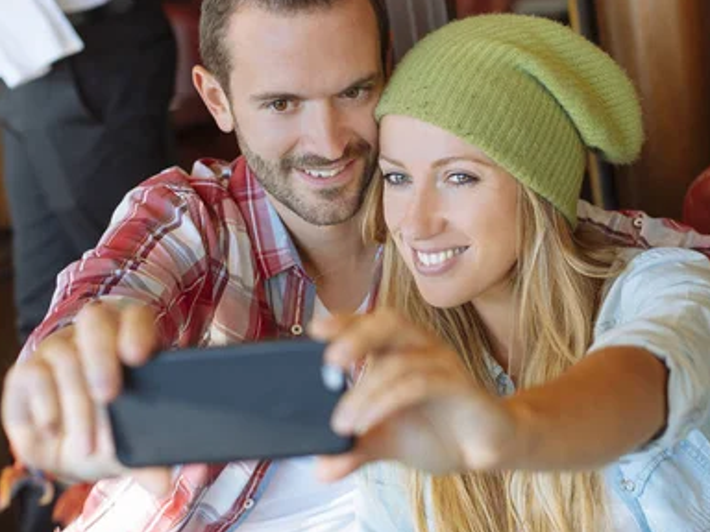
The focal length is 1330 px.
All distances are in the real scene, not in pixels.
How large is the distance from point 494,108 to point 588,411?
51 cm

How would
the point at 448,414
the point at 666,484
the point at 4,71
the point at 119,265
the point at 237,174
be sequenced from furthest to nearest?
1. the point at 4,71
2. the point at 237,174
3. the point at 119,265
4. the point at 666,484
5. the point at 448,414

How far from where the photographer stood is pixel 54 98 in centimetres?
254

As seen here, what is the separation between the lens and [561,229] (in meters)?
1.48

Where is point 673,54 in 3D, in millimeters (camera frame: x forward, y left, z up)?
(2046, -499, 331)

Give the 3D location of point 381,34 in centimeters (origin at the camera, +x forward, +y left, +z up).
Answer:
(175, -4, 31)

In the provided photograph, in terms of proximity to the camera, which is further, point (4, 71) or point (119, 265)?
point (4, 71)

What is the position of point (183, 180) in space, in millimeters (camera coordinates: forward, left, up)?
(1801, 230, 116)

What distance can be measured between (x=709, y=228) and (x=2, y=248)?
206 centimetres

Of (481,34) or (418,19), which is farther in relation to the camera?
(418,19)

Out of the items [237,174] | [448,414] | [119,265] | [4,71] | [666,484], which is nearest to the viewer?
[448,414]

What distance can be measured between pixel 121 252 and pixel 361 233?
0.36m

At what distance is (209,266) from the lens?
5.66 feet

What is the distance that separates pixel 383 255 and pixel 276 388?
894 mm

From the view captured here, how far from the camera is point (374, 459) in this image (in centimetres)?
92

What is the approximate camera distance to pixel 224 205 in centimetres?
180

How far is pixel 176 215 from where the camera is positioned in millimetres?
1702

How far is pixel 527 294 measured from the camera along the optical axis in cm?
148

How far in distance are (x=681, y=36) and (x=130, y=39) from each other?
41.7 inches

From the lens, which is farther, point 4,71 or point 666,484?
point 4,71

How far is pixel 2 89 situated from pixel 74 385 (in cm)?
186

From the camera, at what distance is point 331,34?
5.48 feet

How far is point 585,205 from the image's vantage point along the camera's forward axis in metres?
1.67
